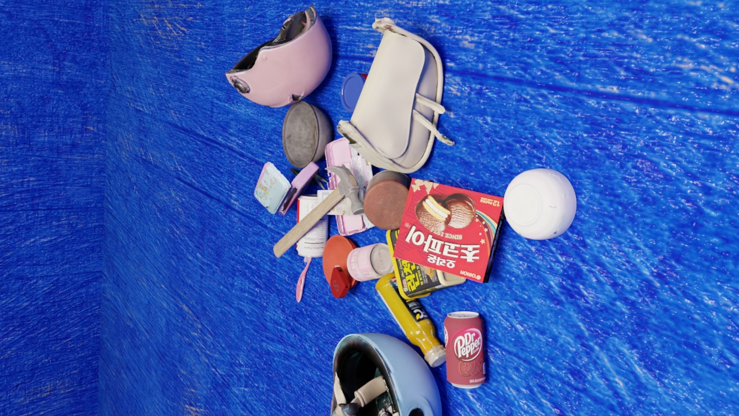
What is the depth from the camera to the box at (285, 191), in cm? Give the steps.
Edges: (261, 170), (318, 170)
Physical size across the line of sight ≈ 12.5 cm
Apparent size = 318 - 261 = 57 px
Focal length ≈ 600 px
Distance from the camera = focal length * physical size / apparent size = 600 * 12.5 / 57 = 131.6 cm
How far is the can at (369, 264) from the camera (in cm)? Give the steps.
Edges: (347, 268), (391, 258)
Physical size across the line of sight ≈ 8.9 cm
Apparent size = sqrt((391 - 347)^2 + (268 - 258)^2) = 45 px
Distance from the camera = focal length * physical size / apparent size = 600 * 8.9 / 45 = 118.7 cm
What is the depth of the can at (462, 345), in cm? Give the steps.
Edges: (463, 311), (466, 388)
Physical size across the line of sight ≈ 12.7 cm
Apparent size = sqrt((466 - 463)^2 + (388 - 311)^2) = 77 px
Distance from the camera = focal length * physical size / apparent size = 600 * 12.7 / 77 = 99.0 cm
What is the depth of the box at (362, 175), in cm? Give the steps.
Edges: (344, 138), (353, 234)
Physical size across the line of sight ≈ 19.6 cm
Apparent size = sqrt((353 - 344)^2 + (234 - 138)^2) = 96 px
Distance from the camera = focal length * physical size / apparent size = 600 * 19.6 / 96 = 122.5 cm
